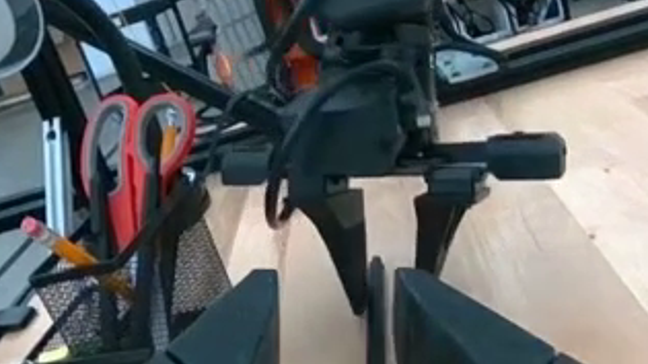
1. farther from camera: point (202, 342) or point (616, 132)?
Point (616, 132).
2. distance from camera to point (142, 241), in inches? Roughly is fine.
~14 inches.
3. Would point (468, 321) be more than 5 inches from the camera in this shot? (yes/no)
No.
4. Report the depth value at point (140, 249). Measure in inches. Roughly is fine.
~14 inches.
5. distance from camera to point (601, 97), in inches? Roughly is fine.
~23 inches.
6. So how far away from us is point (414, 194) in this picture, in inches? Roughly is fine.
~20 inches.
